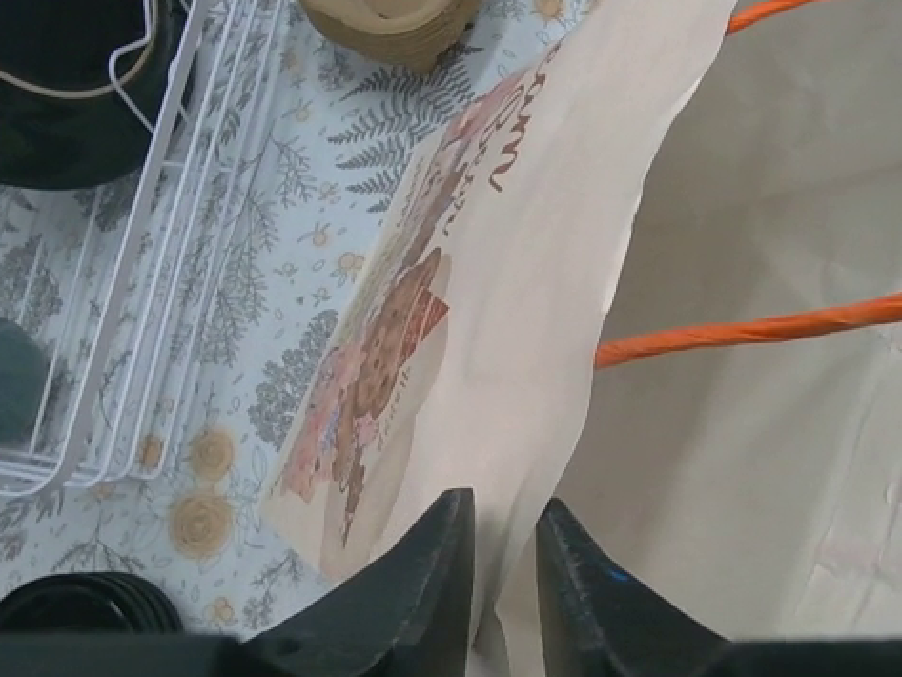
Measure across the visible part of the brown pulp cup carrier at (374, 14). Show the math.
Physical span ≈ 9.4 cm
Edges: (307, 14), (473, 14)
Apparent span = 473 - 307 = 166 px
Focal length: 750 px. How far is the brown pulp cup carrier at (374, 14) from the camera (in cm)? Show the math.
Distance from the camera = focal length · physical span / apparent span = 750 · 9.4 / 166 = 42.5 cm
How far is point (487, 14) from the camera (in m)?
0.481
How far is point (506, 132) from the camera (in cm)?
22.1
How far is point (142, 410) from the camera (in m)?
0.440
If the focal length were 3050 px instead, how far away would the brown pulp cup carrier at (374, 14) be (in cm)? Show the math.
Distance from the camera = focal length · physical span / apparent span = 3050 · 9.4 / 166 = 172.7 cm
